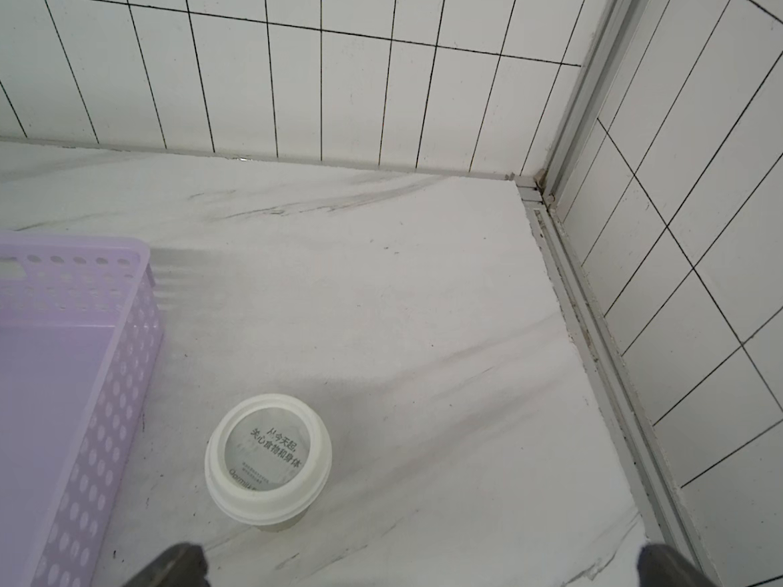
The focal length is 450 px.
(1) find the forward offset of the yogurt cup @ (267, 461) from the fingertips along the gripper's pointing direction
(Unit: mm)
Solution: 139 millimetres.
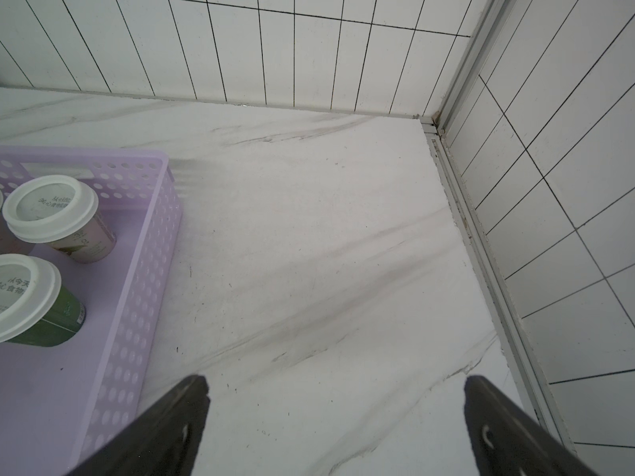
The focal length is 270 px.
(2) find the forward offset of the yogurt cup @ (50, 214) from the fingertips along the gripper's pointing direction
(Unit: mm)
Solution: 184 millimetres.
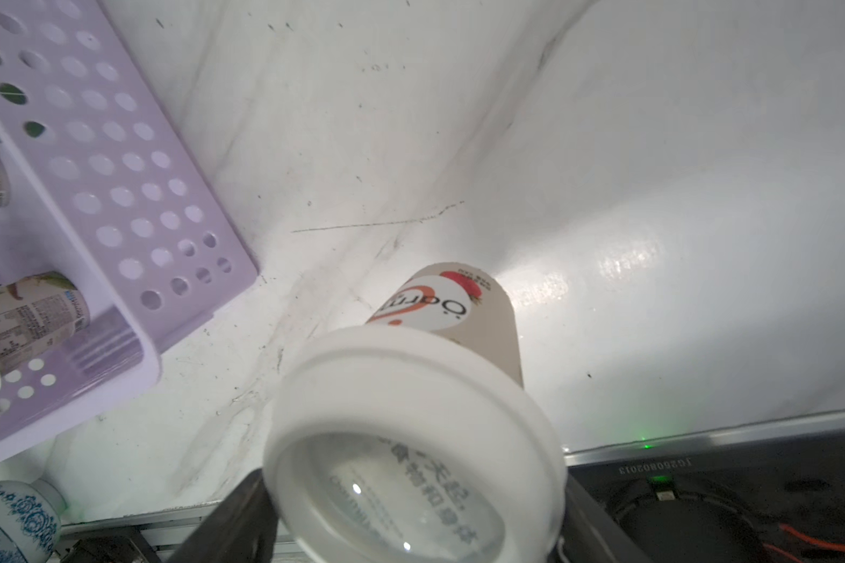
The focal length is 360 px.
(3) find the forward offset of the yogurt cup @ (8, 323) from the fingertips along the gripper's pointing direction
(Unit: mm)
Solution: 134 millimetres.
